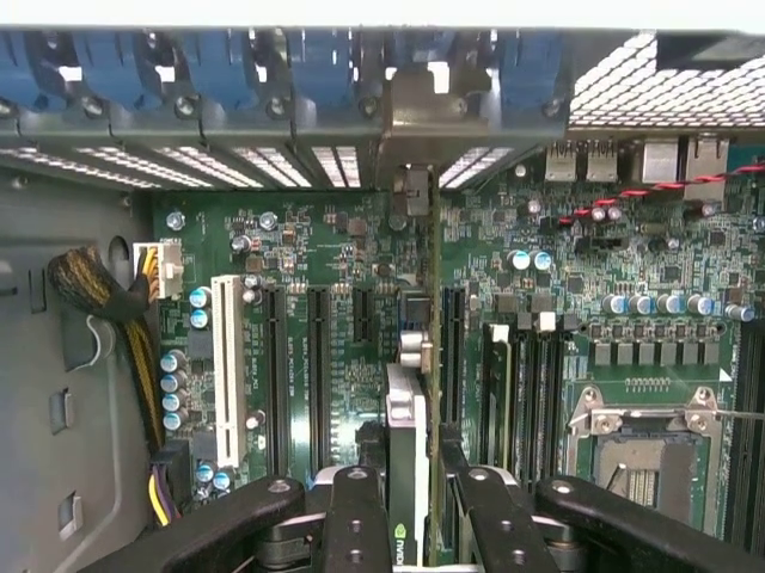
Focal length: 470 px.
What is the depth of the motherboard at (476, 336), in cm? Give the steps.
Actual size ~ 27.6 cm
Edge pixels: (160, 316), (739, 353)
Size in pixels = sqrt((739 - 160)**2 + (353 - 316)**2) = 580 px
Distance from the camera = focal length * actual size / size in pixels = 470 * 27.6 / 580 = 22.4 cm
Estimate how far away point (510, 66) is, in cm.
9.2
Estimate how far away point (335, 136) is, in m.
0.11
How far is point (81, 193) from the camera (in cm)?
17.1
